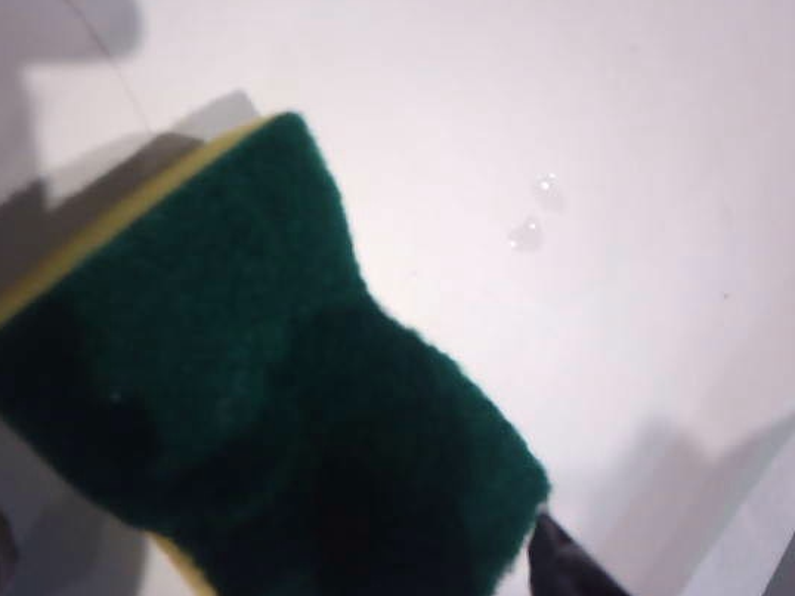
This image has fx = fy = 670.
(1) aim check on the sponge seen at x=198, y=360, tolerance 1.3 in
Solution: yes
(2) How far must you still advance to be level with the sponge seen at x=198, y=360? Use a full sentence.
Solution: Along where the gripper points, the separation between its tips and the sponge seen at x=198, y=360 is 0.023 m.
